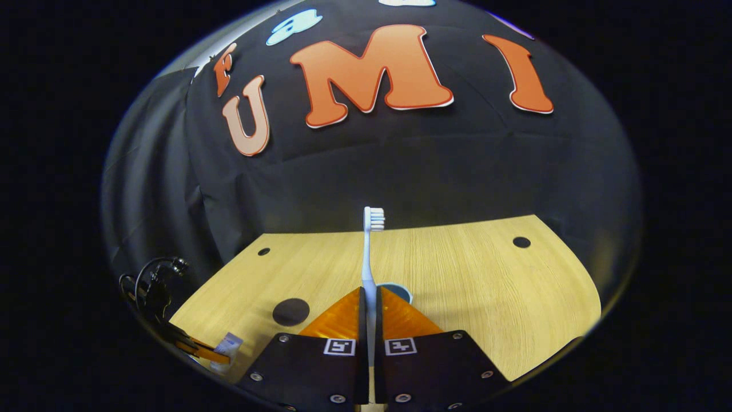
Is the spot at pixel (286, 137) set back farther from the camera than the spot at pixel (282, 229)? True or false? False.
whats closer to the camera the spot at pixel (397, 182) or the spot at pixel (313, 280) The spot at pixel (313, 280).
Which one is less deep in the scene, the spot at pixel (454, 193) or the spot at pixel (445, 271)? The spot at pixel (445, 271).
